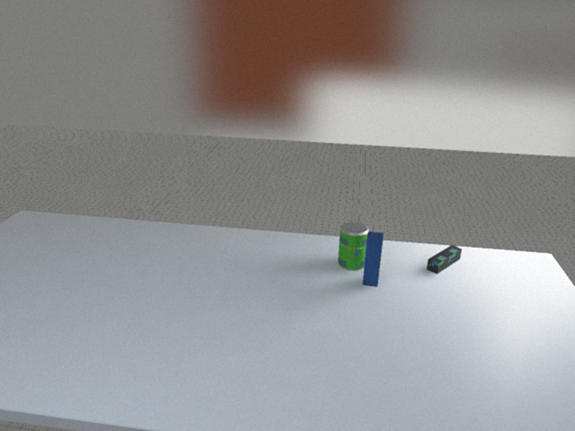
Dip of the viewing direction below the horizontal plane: 25°
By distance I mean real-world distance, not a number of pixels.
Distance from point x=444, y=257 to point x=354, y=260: 240 mm
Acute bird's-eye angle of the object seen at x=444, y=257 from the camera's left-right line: 43°
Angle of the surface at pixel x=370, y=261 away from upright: 0°
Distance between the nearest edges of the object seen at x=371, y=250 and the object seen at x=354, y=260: 32 mm
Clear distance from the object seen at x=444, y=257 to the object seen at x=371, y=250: 146 mm
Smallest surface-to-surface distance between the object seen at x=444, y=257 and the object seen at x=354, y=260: 158 mm
